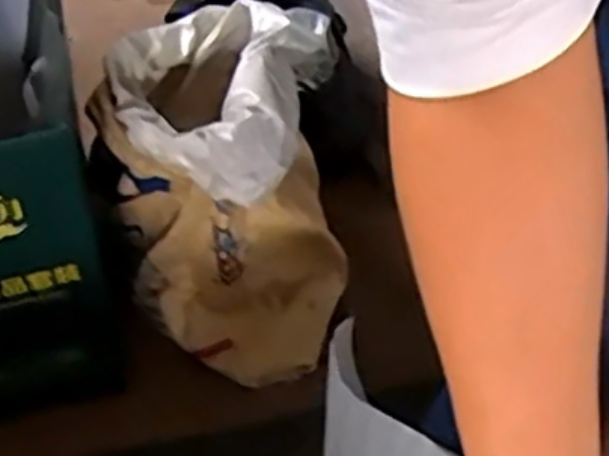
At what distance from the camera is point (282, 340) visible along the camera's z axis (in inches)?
44.73

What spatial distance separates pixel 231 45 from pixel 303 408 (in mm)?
439

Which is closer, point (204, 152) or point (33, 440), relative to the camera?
point (204, 152)

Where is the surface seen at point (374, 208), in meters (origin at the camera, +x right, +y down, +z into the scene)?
(0.100, -0.028, 1.364)

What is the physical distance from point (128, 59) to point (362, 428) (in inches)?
20.16

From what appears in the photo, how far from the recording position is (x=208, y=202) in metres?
0.962

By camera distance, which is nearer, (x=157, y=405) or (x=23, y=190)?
(x=23, y=190)

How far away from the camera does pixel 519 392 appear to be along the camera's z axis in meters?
0.339

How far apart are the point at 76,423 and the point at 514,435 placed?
2.732 feet

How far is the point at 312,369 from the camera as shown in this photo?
44.51 inches

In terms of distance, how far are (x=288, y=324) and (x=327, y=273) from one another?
0.083 metres

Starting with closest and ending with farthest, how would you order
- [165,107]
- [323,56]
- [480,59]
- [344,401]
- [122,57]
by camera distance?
[480,59]
[344,401]
[122,57]
[165,107]
[323,56]

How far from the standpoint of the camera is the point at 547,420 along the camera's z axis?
1.122ft

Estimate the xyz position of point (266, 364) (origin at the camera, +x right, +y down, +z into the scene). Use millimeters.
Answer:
(-46, 163, 1122)

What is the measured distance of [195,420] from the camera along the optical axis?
42.53 inches

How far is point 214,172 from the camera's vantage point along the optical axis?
83.1cm

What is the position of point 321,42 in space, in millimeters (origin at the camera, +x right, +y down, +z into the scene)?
(26, -285, 1455)

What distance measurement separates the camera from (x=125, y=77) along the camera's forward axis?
104.3 centimetres

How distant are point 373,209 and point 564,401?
1024 mm

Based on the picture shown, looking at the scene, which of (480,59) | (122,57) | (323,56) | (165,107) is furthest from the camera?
(323,56)

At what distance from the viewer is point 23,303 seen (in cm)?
95.8

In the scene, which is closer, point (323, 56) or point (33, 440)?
point (33, 440)

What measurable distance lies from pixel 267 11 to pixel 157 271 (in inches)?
13.02
